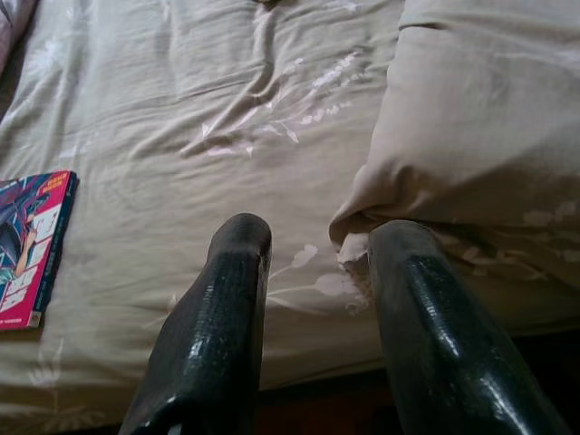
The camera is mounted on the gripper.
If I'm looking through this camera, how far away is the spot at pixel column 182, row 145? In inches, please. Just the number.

18.8

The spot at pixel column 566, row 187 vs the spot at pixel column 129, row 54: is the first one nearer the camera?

yes

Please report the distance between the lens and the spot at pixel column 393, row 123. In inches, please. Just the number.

11.8

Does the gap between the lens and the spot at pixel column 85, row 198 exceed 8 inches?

yes

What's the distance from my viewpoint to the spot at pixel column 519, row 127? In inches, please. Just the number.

10.3

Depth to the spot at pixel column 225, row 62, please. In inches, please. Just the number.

20.6

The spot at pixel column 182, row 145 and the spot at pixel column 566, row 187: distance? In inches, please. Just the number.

16.3

